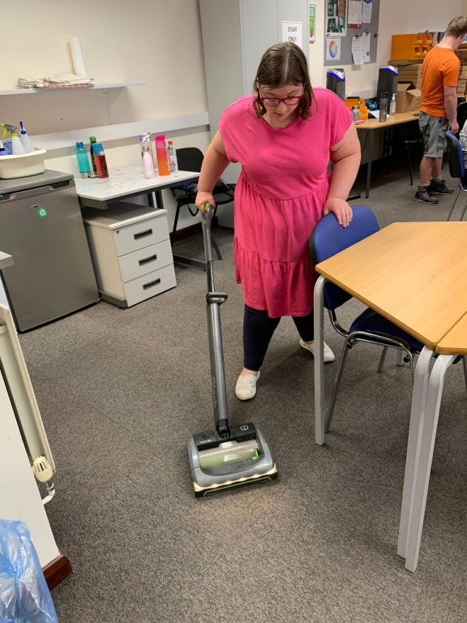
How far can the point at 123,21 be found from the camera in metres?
3.31

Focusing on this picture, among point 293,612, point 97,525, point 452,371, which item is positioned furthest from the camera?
point 452,371

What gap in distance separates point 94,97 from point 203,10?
1182 mm

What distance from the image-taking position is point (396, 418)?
194 cm

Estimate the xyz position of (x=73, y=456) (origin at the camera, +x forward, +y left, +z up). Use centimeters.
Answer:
(187, 63, -57)

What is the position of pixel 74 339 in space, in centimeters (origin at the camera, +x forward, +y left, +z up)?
(272, 91, -16)

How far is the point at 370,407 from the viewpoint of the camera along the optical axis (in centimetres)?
201

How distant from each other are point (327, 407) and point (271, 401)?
0.24m

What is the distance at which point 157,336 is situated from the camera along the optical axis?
8.83ft

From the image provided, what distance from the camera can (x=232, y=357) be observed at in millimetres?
2436

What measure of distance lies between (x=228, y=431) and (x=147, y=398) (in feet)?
2.02

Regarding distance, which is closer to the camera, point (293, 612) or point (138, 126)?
point (293, 612)

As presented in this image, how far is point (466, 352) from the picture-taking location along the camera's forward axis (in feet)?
3.51

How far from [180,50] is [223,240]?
4.96 feet

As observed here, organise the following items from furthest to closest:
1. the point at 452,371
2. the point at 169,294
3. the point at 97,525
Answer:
the point at 169,294, the point at 452,371, the point at 97,525

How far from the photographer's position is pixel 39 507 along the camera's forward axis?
1274mm

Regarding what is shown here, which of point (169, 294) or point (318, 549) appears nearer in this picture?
point (318, 549)

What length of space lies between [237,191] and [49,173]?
1.54 meters

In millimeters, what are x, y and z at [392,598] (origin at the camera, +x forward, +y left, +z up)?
(1291, -429, -775)

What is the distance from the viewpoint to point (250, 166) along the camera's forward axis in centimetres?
162

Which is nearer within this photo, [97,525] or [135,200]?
[97,525]

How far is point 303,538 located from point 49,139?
9.13ft

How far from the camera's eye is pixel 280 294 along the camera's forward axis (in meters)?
1.85
